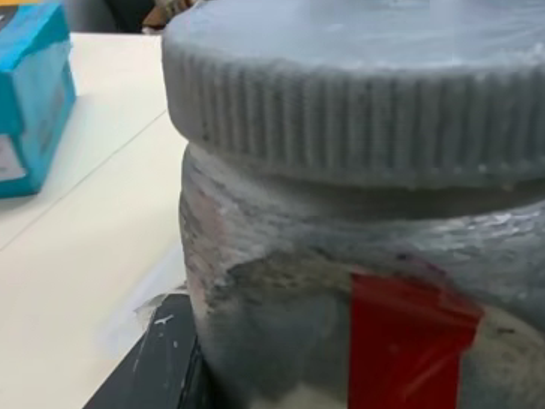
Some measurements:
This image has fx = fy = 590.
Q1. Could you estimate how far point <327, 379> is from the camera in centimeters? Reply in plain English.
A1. 5.9 centimetres.

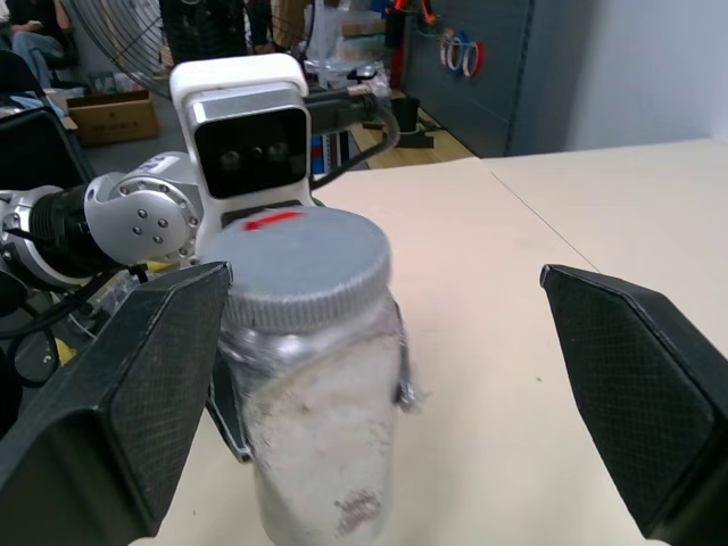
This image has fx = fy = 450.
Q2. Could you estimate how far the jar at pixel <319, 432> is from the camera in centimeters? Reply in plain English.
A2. 11.3 centimetres.

